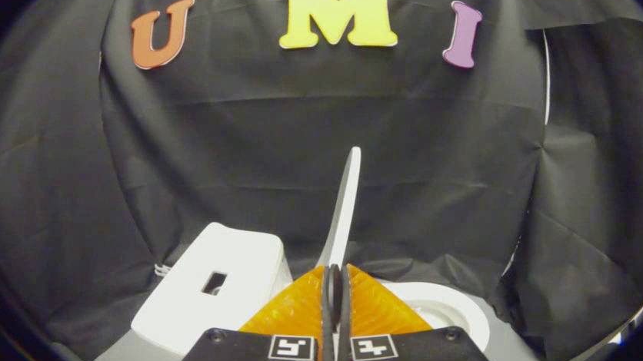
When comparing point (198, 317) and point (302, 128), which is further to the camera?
point (302, 128)

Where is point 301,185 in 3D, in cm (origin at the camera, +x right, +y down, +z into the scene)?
(-8.3, 2.3, 100.1)

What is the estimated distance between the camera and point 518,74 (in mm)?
618

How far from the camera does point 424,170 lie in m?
0.945

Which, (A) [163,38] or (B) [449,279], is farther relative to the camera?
(B) [449,279]

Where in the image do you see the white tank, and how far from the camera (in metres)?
(208, 286), 0.357 metres

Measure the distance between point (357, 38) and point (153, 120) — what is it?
898 millimetres

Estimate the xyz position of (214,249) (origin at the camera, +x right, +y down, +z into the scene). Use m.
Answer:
(-0.225, 0.166, 0.467)

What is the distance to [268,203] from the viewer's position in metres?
1.052

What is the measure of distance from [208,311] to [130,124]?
1019 millimetres

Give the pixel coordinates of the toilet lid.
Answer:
(347,206)

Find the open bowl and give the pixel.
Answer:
(454, 313)

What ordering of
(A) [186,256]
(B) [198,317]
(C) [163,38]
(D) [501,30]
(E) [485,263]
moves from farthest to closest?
(E) [485,263]
(C) [163,38]
(D) [501,30]
(A) [186,256]
(B) [198,317]

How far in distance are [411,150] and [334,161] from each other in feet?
0.993

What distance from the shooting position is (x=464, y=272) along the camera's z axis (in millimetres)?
1023

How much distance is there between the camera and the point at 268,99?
82.3 cm

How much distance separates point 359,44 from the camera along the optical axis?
2.260 feet

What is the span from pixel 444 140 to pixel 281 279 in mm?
811

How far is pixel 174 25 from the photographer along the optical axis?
63.2cm

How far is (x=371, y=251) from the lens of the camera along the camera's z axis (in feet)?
3.892
